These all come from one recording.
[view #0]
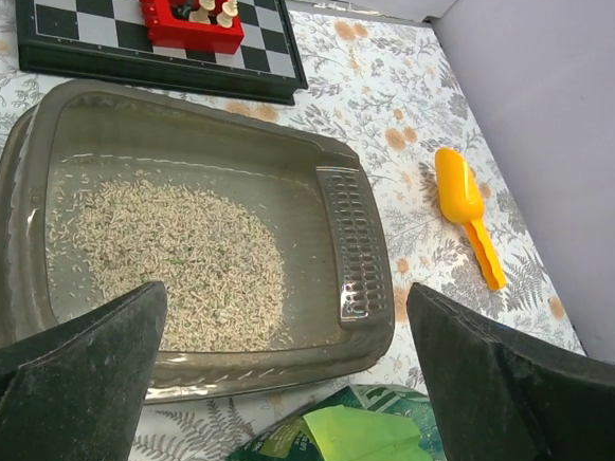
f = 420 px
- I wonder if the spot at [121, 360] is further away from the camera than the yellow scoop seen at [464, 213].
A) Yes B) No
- B
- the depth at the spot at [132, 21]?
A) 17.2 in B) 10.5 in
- A
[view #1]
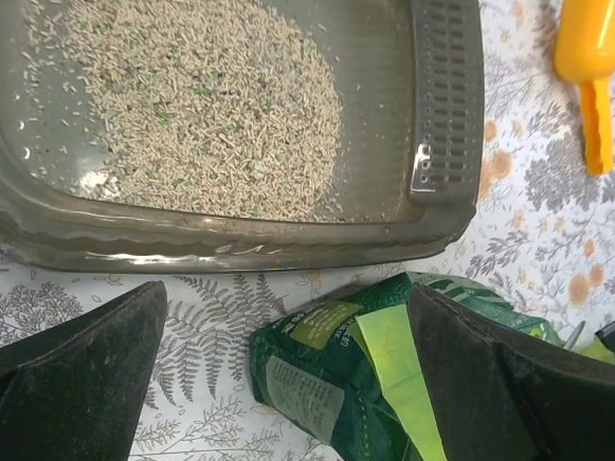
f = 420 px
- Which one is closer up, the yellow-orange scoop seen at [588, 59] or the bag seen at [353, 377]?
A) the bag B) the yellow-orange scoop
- A
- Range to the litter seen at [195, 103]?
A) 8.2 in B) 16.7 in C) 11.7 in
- C
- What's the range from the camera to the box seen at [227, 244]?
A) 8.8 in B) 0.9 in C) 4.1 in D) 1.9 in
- A
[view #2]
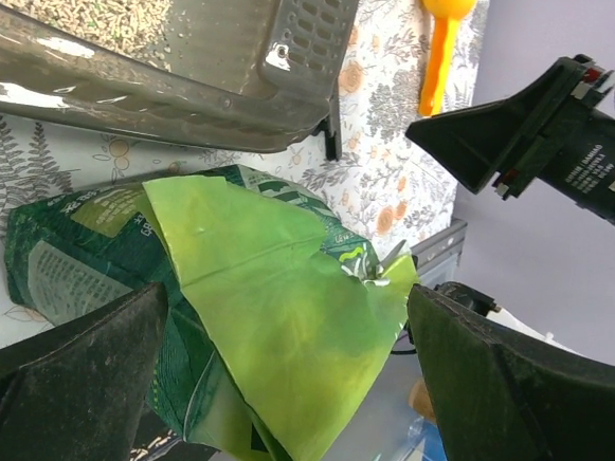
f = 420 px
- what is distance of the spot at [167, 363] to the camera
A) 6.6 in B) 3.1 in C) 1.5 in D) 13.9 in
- A
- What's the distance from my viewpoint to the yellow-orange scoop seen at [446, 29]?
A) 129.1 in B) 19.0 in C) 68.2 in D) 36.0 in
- B
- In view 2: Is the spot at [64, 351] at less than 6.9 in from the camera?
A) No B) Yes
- B
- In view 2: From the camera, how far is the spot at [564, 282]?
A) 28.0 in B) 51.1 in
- A
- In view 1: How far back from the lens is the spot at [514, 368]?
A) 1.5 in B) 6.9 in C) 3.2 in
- C
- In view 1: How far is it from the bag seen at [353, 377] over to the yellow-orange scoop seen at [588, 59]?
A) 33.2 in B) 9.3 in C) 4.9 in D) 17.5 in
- D
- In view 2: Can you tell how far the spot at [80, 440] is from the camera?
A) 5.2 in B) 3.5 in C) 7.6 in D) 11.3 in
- B
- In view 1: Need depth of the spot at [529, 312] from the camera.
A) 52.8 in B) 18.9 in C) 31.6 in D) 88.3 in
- B
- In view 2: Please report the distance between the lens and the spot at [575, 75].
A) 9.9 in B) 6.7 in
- A
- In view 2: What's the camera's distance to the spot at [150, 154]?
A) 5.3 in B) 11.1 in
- B
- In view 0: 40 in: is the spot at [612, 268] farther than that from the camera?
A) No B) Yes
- A
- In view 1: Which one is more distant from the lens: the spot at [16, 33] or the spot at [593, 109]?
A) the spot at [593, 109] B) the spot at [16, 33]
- A
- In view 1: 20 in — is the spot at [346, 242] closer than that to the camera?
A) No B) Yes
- B
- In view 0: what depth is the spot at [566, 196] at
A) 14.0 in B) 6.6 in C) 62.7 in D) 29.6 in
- D
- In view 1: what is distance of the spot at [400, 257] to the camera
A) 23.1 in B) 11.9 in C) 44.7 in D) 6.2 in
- B
